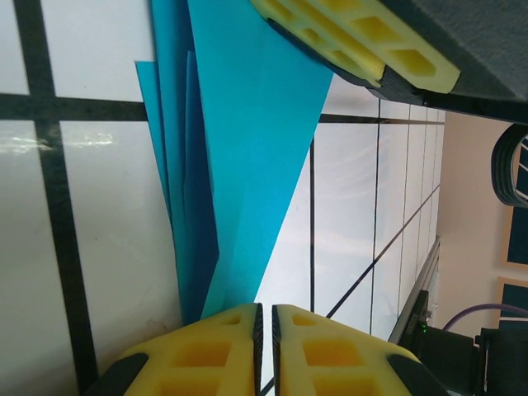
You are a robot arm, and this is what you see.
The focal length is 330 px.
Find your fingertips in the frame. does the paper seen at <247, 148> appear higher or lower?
Higher.
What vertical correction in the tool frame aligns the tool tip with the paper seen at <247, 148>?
0.042 m up.
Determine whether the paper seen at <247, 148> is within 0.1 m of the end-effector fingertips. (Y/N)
Y.
